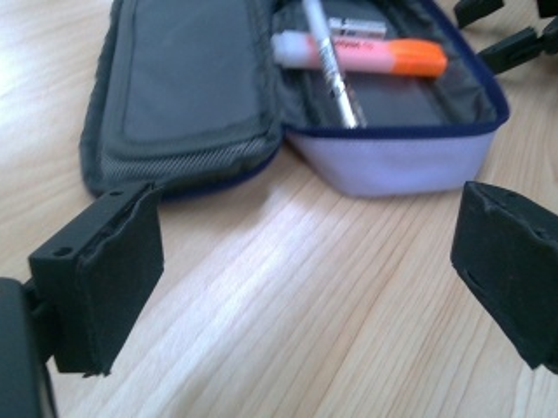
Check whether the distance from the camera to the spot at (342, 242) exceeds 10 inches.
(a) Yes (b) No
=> b
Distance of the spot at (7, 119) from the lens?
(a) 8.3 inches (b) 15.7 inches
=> a
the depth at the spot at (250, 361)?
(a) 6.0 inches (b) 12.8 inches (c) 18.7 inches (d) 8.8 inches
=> a
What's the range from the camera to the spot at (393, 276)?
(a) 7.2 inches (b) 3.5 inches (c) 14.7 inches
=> a
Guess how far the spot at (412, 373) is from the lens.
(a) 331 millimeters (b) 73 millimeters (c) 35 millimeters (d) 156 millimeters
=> d
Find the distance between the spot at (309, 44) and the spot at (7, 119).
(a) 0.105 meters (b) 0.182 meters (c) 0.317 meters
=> b
